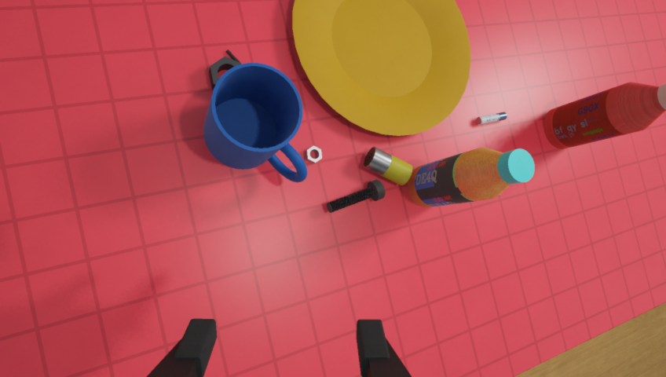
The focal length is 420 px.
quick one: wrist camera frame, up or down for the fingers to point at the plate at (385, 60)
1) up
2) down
1) up
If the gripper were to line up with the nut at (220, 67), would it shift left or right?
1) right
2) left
2) left
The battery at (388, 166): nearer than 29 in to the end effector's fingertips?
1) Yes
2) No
1) Yes
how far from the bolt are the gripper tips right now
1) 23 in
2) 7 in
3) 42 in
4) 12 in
4) 12 in
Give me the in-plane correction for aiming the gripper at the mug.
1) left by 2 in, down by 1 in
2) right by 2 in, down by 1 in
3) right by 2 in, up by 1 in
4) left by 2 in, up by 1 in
4) left by 2 in, up by 1 in
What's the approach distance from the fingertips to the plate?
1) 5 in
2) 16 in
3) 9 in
2) 16 in
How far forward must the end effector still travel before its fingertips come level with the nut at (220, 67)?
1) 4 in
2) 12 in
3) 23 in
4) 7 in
2) 12 in
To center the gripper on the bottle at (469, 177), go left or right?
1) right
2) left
1) right
